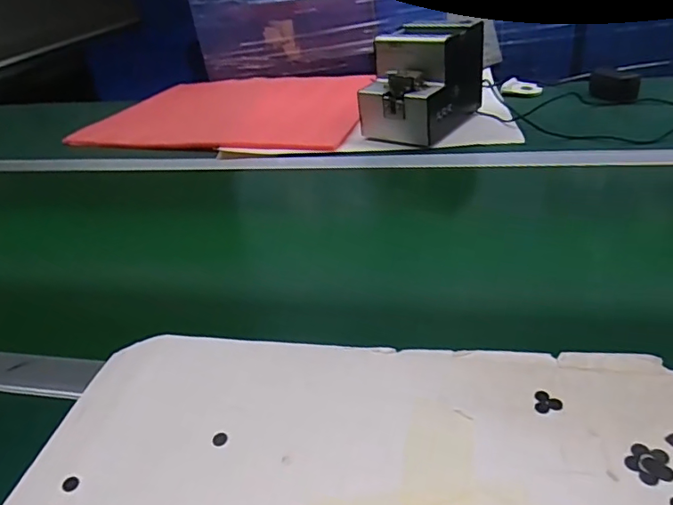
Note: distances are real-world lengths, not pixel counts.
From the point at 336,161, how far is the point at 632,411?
58.1 cm

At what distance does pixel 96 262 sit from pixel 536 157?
56.84 inches

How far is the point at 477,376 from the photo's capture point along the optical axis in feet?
1.274

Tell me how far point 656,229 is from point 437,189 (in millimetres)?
488

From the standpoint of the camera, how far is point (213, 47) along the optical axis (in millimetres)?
1179

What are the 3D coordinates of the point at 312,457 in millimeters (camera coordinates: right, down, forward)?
(-17, 140, 350)

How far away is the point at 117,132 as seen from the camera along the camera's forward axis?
1.005 m

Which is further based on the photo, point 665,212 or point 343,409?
point 665,212

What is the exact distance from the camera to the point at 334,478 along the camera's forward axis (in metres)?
0.334

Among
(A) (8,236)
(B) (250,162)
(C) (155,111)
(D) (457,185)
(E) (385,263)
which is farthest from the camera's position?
(A) (8,236)

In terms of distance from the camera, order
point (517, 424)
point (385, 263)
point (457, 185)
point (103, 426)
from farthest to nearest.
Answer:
point (385, 263) → point (457, 185) → point (103, 426) → point (517, 424)

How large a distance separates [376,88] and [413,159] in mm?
125

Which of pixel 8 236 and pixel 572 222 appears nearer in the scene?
pixel 572 222

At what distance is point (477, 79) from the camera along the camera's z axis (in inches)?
33.47

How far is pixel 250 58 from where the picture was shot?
1179mm

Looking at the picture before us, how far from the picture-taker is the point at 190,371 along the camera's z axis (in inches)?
16.98

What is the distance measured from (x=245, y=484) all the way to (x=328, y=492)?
5.6 centimetres

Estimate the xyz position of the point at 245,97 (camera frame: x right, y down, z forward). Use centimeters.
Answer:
(-19.9, -33.9, 112.0)

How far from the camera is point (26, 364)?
0.460 meters

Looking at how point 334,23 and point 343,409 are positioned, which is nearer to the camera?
point 343,409

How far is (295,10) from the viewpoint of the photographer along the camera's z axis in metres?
1.109

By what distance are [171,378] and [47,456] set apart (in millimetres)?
100

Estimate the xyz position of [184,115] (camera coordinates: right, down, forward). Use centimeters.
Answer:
(-31.9, -28.9, 107.7)
